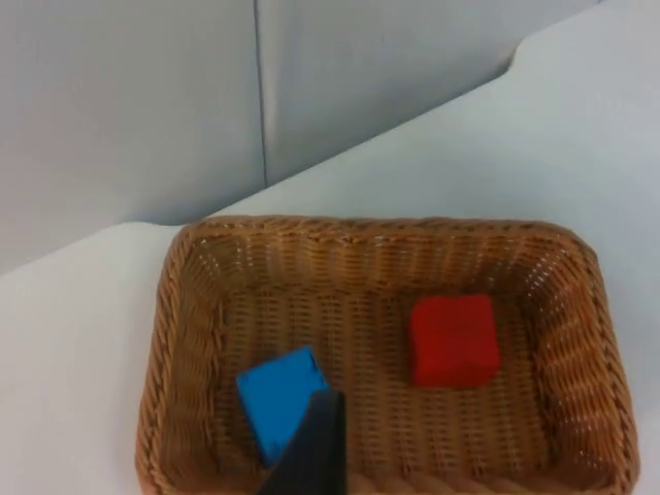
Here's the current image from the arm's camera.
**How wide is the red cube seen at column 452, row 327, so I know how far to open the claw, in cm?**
5.3

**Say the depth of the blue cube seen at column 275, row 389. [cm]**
38.1

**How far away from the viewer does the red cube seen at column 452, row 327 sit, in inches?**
16.0

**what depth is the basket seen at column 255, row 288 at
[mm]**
467

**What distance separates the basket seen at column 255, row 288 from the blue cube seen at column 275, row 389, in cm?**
10.6

